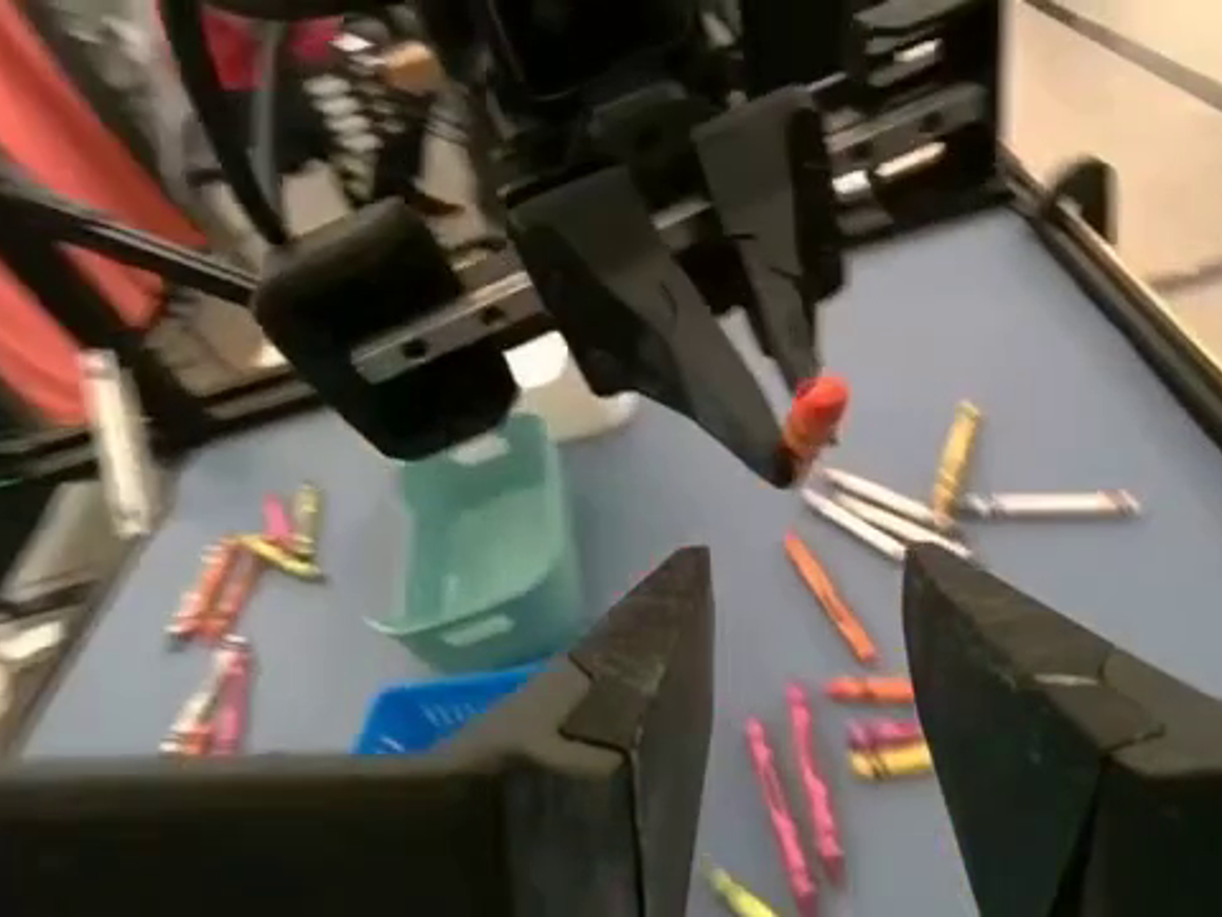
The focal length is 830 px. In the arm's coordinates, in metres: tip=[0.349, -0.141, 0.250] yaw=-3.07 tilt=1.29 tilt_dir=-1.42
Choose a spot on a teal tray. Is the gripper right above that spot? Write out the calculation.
Teal tray: pixel (490, 615)
Where the gripper would land: below the image
Gap right in the image ≈ -0.177 m
Gap up in the image ≈ 0.198 m
Image right, in the arm's axes = (cos(yaw), sin(yaw)) = (cos(-3.07), sin(-3.07)) = (-0.997, -0.072)
Image up, in the arm's axes = (-sin(yaw), cos(yaw)) = (0.072, -0.997)
Move = gap right × image right + gap up × image up = -0.177 × (-0.997, -0.072) + 0.198 × (0.072, -0.997) = (0.191, -0.185) m
Target = tip + move = (0.349, -0.141) + (0.191, -0.185) = (0.540, -0.326) m
Distance to move = √(0.191² + (-0.185)²) = 0.266 m
Lined up (within 0.02 m)? 0.266 ≥ 0.02, so no
